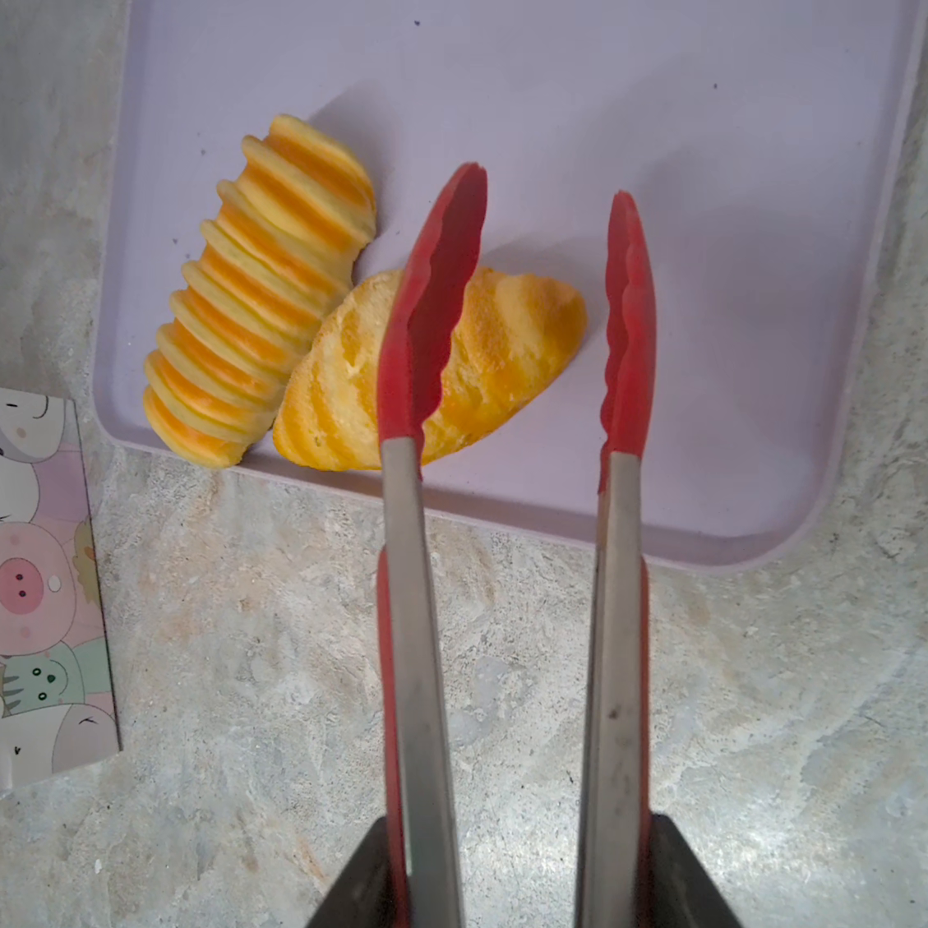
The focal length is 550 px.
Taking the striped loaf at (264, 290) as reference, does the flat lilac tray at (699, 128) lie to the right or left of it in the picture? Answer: right
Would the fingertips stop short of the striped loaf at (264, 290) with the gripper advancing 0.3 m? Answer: no
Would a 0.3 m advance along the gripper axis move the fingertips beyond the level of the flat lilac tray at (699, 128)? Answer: yes
